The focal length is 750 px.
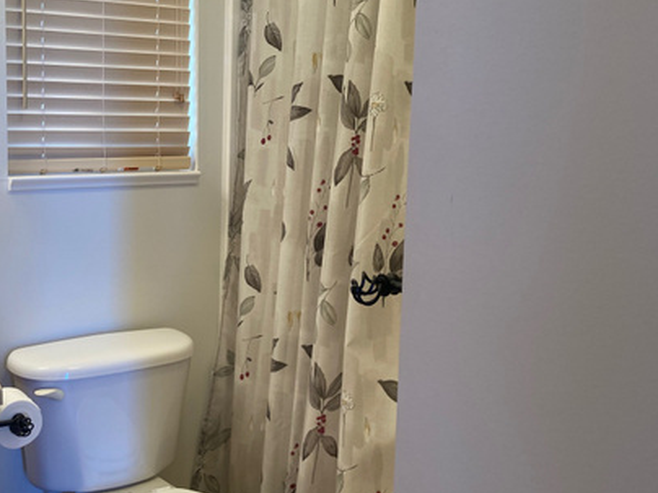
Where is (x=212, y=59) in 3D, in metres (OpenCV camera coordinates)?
(-0.37, -0.59, 2.34)

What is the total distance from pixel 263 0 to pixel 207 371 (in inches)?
47.6

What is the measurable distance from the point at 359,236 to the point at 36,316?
99 centimetres

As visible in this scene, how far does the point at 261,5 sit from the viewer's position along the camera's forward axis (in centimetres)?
223

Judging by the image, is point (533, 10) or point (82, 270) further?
point (82, 270)

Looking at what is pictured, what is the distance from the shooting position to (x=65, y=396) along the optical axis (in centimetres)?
199

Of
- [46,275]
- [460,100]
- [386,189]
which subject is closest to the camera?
[460,100]

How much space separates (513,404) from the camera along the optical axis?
0.64m

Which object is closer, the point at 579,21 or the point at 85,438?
the point at 579,21

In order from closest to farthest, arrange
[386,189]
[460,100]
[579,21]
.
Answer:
[579,21]
[460,100]
[386,189]

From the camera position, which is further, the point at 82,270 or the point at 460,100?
the point at 82,270

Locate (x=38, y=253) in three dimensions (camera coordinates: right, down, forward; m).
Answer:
(-0.83, 0.02, 2.10)

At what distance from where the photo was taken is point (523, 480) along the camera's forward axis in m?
0.63

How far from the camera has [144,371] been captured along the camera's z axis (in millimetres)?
2109

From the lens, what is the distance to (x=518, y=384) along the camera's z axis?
63cm

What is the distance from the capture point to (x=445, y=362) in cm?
70

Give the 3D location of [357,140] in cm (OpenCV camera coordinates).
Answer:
(7, -26, 187)

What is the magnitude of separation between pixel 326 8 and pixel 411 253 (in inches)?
55.5

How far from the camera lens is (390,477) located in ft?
6.13

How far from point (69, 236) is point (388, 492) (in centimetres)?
112

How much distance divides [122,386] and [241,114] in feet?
3.01

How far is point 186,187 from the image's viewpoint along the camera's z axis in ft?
7.73

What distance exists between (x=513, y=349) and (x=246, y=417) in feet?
6.12
